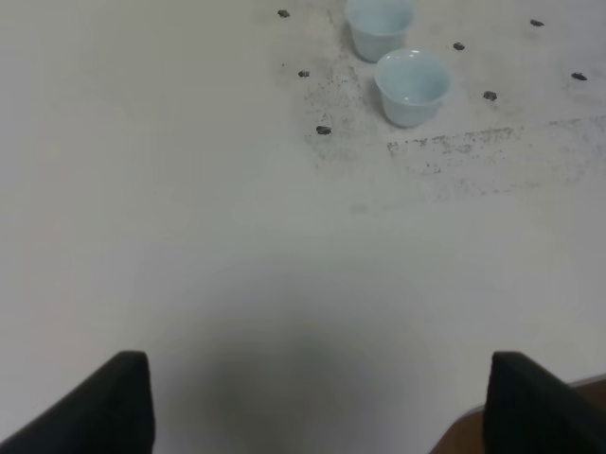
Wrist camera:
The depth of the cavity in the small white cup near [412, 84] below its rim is 2.5 centimeters.
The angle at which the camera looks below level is 55 deg.
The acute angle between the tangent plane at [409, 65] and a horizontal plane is 51 deg.
